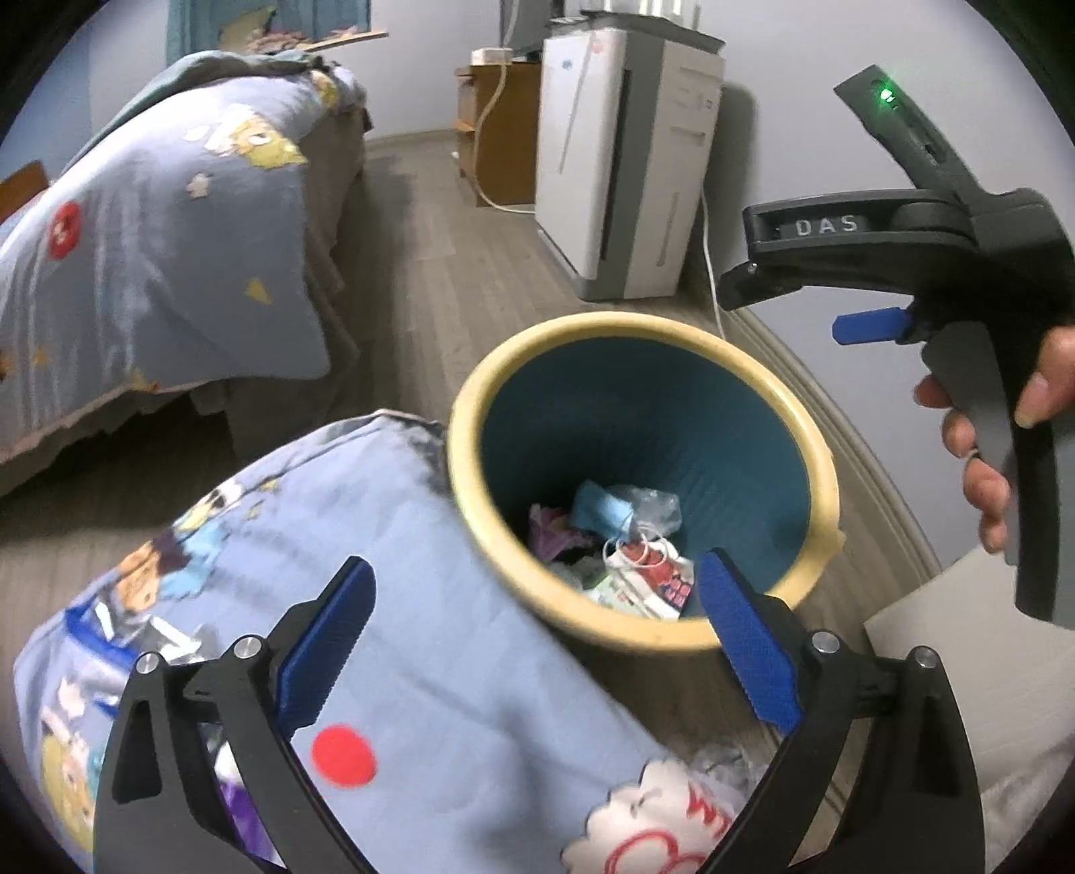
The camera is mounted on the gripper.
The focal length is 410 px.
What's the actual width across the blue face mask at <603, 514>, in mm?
~43 millimeters
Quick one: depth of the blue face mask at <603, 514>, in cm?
~40.7 centimeters
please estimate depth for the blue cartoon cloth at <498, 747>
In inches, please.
~6.2 inches
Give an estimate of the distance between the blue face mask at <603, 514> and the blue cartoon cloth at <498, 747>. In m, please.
~0.275 meters
